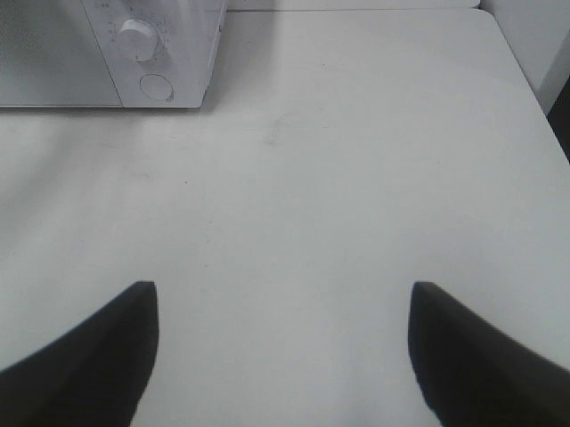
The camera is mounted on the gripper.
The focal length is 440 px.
Prompt: If this picture were projected onto a translucent screen, which side would the microwave seen at (72, 52) be on for someone watching from behind it: right or left?
[A] left
[B] right
Response: B

Prompt: If this photo were placed immediately to the right of another photo, would the round button seen at (137, 39) be closer to the join than to this photo's outer edge?
[A] no
[B] yes
Response: B

